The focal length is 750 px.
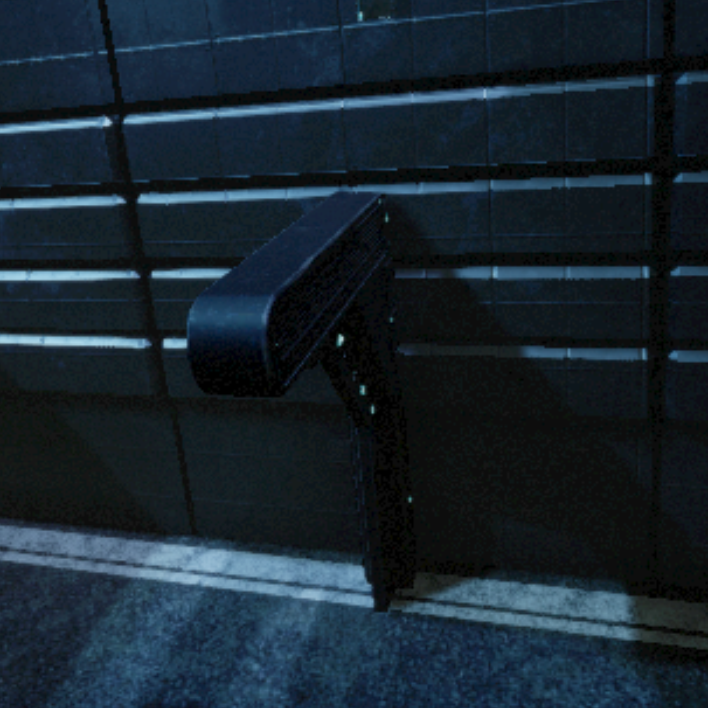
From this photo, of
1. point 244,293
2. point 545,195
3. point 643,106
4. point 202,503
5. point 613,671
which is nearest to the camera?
point 244,293

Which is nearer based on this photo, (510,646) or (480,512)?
(510,646)

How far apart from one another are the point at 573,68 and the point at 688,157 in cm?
143

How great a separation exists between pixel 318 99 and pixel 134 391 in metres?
4.55

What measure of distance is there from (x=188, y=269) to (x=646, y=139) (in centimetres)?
534

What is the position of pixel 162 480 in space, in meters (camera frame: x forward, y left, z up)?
(10.68, 2.69, -1.69)

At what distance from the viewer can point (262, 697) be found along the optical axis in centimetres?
838

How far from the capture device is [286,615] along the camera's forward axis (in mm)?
9437

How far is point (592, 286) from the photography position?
7795 mm

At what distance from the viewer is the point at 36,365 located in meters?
10.2

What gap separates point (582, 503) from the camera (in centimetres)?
912

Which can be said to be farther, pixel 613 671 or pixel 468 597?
pixel 468 597

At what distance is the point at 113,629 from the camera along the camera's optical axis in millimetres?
9471

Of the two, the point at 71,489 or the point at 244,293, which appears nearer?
the point at 244,293

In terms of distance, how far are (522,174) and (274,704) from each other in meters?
6.11

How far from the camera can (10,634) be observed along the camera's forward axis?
9542mm

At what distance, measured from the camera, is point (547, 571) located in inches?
379

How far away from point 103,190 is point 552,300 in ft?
18.1

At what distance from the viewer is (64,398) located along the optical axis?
1055 centimetres

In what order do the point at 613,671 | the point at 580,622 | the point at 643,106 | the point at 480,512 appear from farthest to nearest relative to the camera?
the point at 480,512 → the point at 580,622 → the point at 613,671 → the point at 643,106

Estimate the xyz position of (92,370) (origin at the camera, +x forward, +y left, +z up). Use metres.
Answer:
(9.95, 3.48, -0.16)

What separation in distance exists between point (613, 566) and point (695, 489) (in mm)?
1414

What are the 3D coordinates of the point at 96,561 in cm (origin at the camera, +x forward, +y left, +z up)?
(1067, 356, -279)
